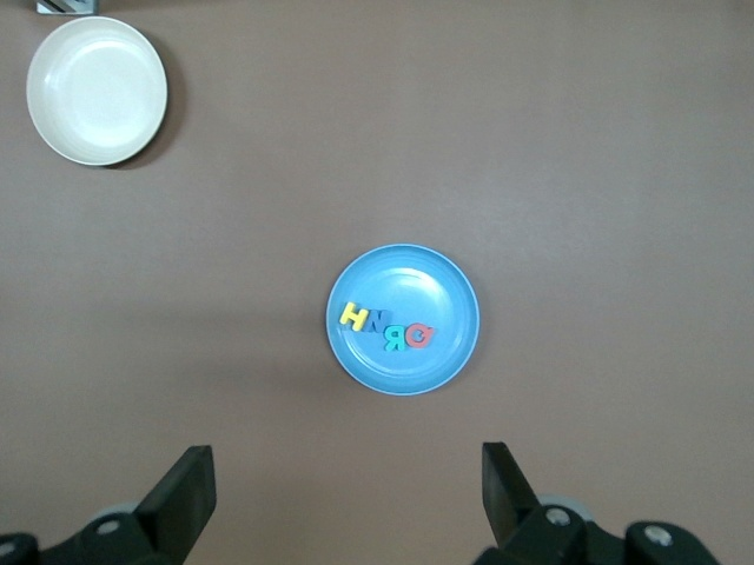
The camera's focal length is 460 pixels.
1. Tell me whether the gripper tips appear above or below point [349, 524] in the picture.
Above.
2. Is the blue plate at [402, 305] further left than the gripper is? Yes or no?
No.
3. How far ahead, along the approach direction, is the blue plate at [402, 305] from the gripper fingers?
Approximately 44.7 centimetres.
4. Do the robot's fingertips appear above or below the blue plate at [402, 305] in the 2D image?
Below.
